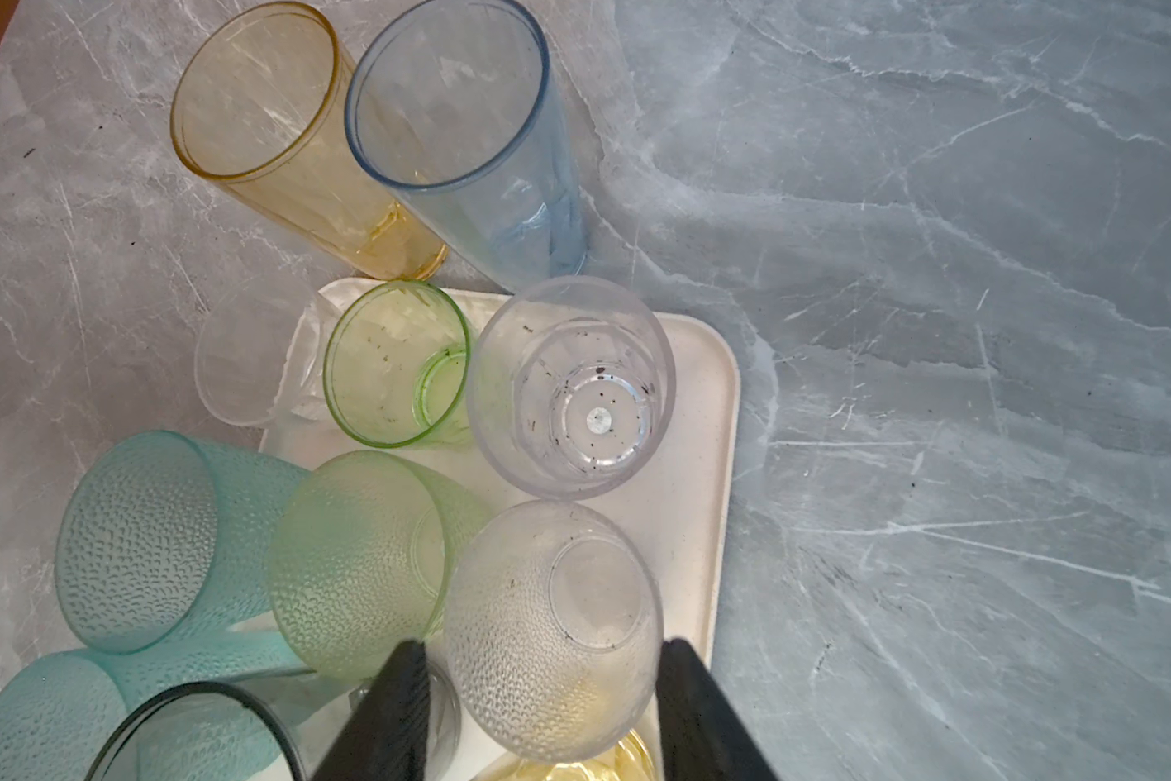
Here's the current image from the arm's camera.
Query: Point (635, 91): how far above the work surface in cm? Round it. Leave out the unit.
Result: 0
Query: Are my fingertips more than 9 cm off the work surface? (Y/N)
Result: Y.
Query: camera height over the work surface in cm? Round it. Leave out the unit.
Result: 30
